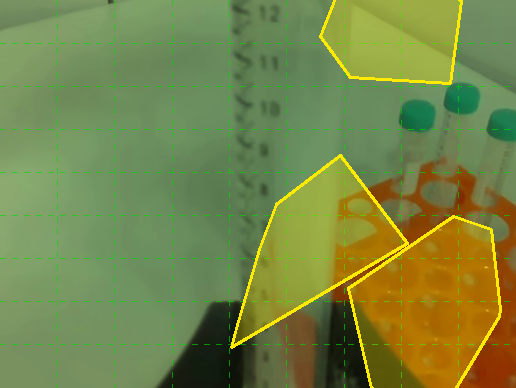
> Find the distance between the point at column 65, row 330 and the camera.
Approx. 0.104 meters
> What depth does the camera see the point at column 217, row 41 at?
Approx. 0.679 meters
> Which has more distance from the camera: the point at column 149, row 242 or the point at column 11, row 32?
The point at column 11, row 32
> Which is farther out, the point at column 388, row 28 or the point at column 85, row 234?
The point at column 388, row 28
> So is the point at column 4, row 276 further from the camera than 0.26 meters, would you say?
Yes
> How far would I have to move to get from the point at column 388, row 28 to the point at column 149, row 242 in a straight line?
Approx. 0.400 meters
